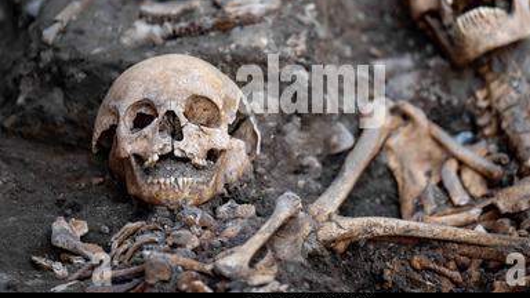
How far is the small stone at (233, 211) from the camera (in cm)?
367.8
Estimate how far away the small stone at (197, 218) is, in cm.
358.0
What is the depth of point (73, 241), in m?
3.576
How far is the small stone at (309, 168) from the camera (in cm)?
411.7
